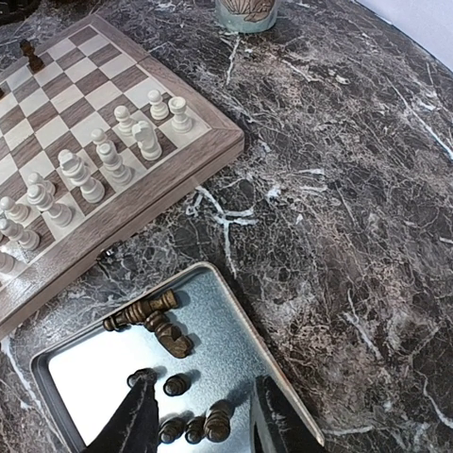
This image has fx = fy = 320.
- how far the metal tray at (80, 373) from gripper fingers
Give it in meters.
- 0.171 m
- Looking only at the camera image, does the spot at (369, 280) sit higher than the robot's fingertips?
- Yes
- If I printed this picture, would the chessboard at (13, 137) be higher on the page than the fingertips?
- Yes
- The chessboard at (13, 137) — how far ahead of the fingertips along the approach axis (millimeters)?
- 229 mm
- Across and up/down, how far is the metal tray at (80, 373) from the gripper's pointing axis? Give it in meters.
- Left by 0.095 m and down by 0.110 m
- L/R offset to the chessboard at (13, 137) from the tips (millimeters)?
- Left by 192 mm
